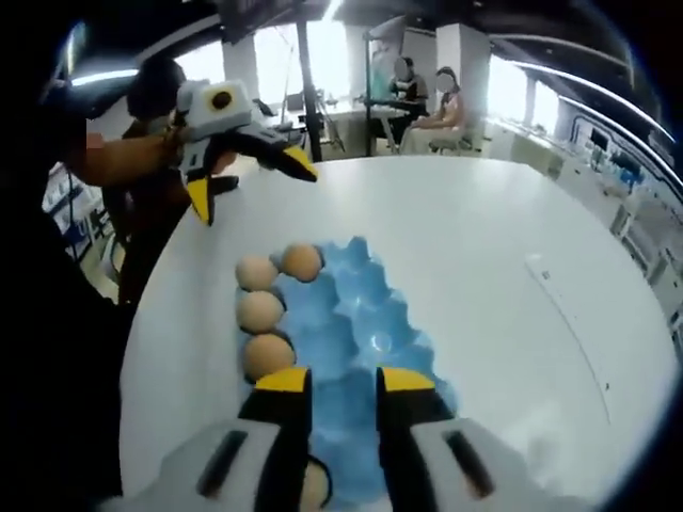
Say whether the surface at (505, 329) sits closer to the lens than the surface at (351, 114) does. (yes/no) yes
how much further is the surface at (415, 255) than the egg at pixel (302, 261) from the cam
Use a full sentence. Measured from the camera, the surface at (415, 255) sits behind the egg at pixel (302, 261) by 62 millimetres.
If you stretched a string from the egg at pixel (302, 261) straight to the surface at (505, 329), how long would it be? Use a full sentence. The egg at pixel (302, 261) and the surface at (505, 329) sit about 218 millimetres from each other.
